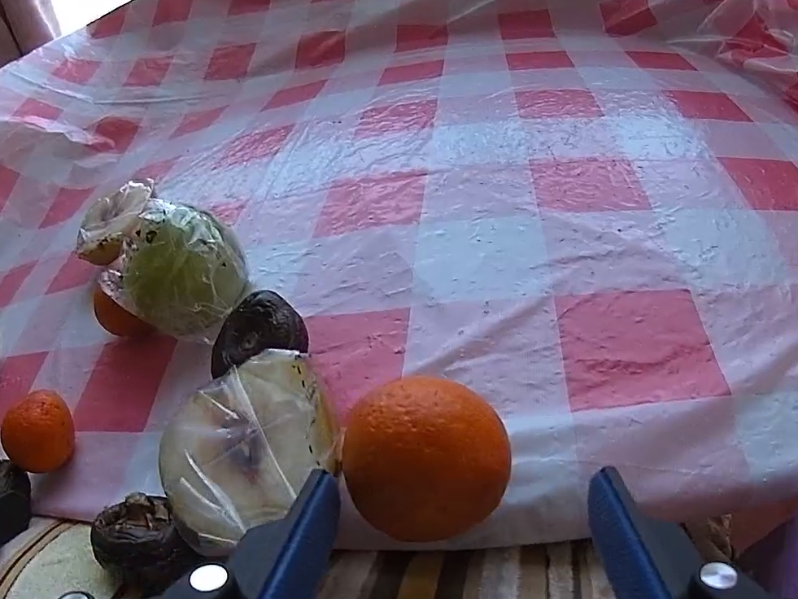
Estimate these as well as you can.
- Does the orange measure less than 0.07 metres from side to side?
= Yes.
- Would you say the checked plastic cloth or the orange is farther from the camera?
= checked plastic cloth
